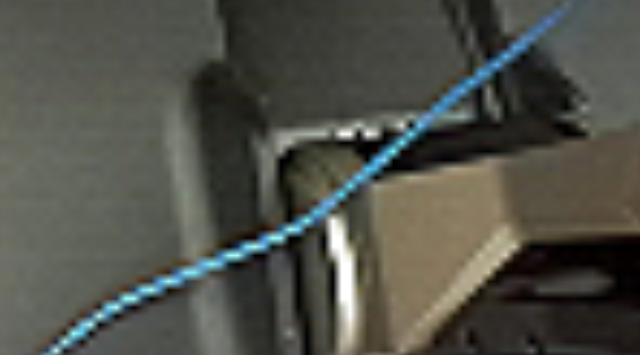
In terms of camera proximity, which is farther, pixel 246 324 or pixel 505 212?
pixel 246 324

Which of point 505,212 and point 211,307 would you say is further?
point 211,307

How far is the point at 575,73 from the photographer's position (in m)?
0.528

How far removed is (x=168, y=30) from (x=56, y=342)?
169 millimetres

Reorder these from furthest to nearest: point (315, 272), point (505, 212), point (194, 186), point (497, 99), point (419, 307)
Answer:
point (497, 99)
point (194, 186)
point (315, 272)
point (419, 307)
point (505, 212)

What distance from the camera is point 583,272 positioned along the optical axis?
0.297 m

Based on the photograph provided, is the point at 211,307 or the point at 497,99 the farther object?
the point at 497,99

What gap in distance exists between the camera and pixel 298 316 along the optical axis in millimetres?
381

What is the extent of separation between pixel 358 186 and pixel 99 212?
0.136m

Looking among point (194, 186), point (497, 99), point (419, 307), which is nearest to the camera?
point (419, 307)

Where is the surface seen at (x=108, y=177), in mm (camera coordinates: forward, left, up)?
(395, 107, 0)

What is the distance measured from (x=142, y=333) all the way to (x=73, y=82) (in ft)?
0.430

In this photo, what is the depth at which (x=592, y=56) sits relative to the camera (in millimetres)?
535

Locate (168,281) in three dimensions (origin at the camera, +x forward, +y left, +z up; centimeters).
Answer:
(36.1, 6.9, -4.7)

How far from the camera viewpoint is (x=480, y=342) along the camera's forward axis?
1.015 feet

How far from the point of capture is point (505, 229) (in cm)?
27.6

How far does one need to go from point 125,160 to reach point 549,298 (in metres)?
0.222

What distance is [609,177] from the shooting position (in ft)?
0.761

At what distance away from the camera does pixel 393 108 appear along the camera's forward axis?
19.48 inches

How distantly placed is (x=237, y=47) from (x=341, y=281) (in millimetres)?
181

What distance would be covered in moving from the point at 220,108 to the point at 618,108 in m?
0.283

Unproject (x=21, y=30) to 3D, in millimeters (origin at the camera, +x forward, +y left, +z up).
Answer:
(396, 152, 75)

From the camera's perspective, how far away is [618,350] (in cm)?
24.9
